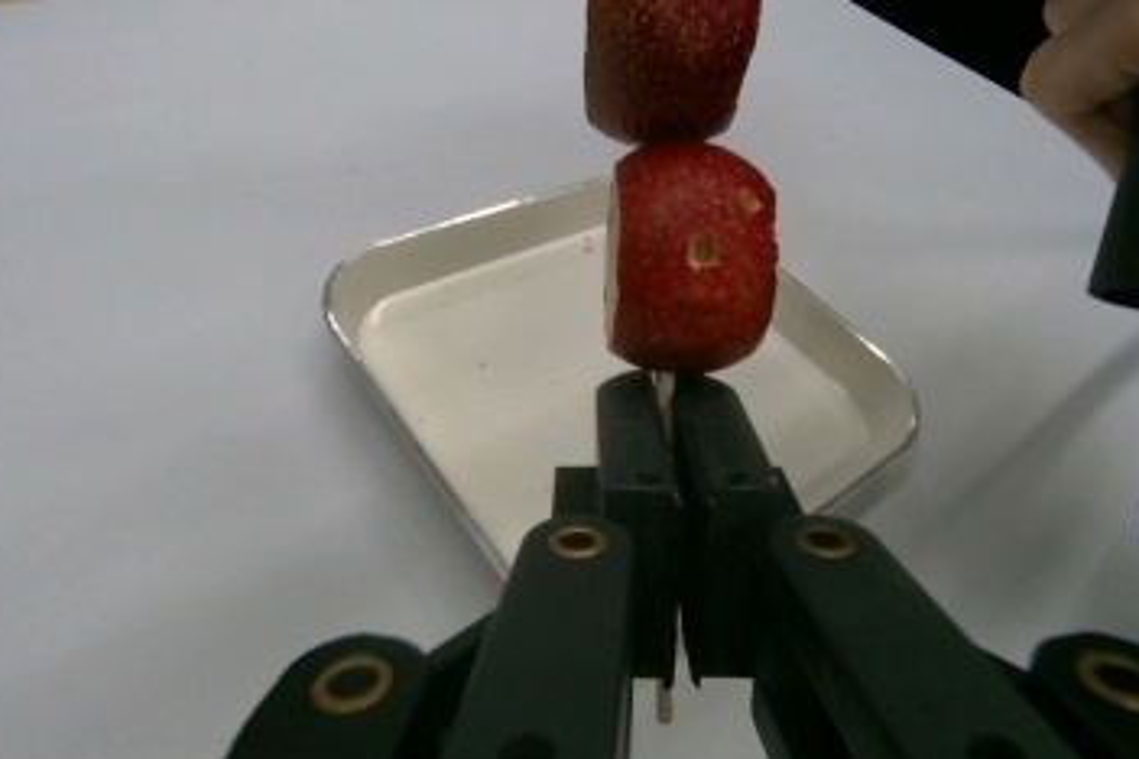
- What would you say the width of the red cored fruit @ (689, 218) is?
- 2.2 cm
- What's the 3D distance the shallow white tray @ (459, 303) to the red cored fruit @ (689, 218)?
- 16.4 cm
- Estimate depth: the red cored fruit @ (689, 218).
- 8.7 cm
